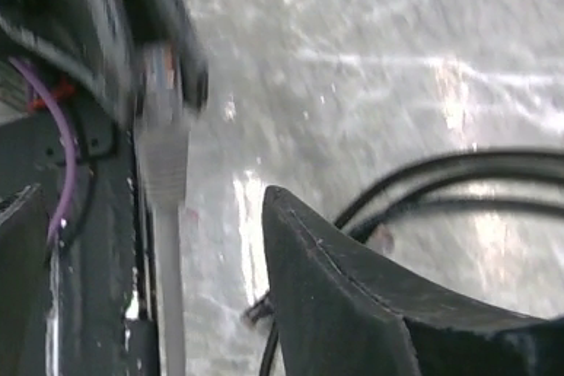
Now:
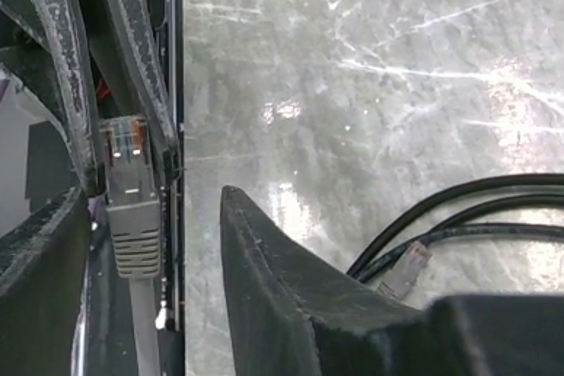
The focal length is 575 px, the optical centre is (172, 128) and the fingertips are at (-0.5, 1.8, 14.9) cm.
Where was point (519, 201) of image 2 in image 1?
[466, 175]
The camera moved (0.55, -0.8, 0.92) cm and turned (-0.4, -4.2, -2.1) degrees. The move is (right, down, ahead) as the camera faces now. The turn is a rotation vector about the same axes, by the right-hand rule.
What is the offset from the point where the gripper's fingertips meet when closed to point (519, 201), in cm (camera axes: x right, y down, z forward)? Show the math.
In image 1: (466, 175)
Lens distortion: small, but there's too little parallax to triangulate reliably
Depth by eye ≈ 31.3 cm
Right of the camera ≈ 19.1 cm
Down from the camera ≈ 4.1 cm
From the fingertips = (right, down, depth) − fingertips = (19.1, 4.1, 31.3) − (-0.5, 1.8, 14.9) = (19.6, 2.3, 16.4) cm
Would closing now pinch that exact spot? no
